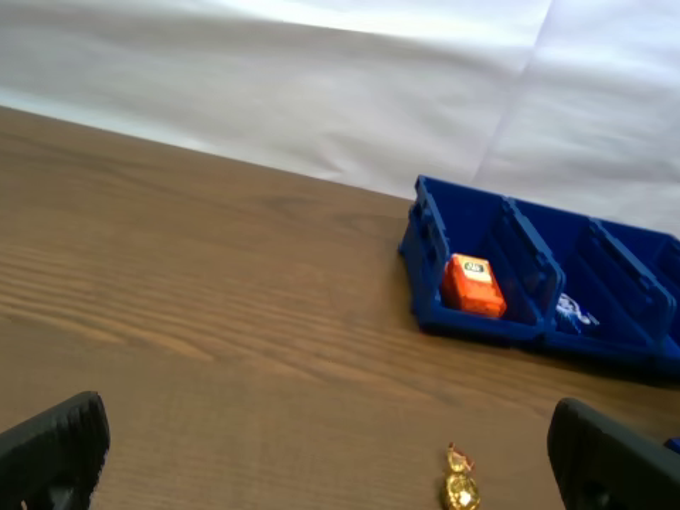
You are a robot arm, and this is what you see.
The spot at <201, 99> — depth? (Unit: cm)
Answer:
55.8 centimetres
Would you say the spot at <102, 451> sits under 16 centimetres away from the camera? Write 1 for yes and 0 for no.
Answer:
1
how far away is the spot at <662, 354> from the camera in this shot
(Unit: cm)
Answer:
39.8 centimetres
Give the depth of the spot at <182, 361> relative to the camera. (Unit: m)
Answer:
0.308 metres
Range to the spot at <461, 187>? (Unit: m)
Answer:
0.479 metres
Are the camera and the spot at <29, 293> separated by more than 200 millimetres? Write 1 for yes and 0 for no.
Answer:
1
